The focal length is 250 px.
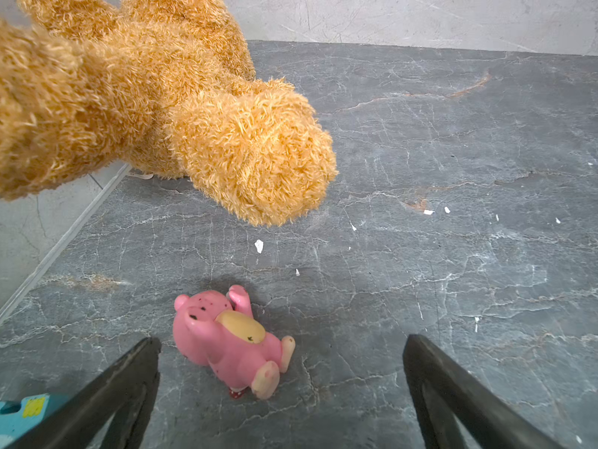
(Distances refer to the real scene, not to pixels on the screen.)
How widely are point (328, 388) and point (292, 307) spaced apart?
4.4 cm

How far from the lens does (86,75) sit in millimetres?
100

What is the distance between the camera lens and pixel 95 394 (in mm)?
64

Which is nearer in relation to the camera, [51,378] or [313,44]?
[51,378]

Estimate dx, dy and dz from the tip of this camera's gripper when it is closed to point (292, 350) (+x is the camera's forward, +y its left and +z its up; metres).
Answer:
(0.035, -0.003, -0.014)

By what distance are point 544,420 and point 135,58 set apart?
0.298 metres

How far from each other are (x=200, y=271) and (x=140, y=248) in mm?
54

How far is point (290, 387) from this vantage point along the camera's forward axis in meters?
0.136

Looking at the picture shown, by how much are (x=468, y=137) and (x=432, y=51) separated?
0.170 meters

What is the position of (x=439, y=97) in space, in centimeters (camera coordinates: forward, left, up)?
(28.2, -15.3, 13.1)

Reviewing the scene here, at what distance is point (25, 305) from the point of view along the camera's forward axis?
0.524 feet

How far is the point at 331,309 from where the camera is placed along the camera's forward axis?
158mm

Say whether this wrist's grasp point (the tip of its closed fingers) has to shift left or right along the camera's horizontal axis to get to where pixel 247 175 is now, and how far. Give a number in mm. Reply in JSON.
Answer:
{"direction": "left", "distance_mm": 20}

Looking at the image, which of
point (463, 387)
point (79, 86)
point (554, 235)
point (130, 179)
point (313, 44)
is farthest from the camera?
point (313, 44)

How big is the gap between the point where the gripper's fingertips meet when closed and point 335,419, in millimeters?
59

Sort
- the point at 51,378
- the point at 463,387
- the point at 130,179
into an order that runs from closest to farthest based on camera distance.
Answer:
the point at 463,387
the point at 51,378
the point at 130,179

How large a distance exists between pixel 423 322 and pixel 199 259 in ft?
0.492

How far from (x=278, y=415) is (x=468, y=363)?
0.338 ft

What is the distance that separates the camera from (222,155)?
0.129 meters

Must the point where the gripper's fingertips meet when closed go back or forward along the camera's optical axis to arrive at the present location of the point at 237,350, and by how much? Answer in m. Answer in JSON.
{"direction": "forward", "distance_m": 0.021}

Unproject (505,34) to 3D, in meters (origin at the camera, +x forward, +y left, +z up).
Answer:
(0.333, -0.265, 0.229)

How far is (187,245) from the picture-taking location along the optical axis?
18.4 centimetres

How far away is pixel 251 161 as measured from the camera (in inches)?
4.91

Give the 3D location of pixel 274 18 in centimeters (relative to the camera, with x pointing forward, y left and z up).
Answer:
(37.3, 3.8, 29.6)

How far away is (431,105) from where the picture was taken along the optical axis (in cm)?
27.3

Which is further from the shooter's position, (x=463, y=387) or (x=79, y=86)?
(x=79, y=86)

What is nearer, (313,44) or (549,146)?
(549,146)
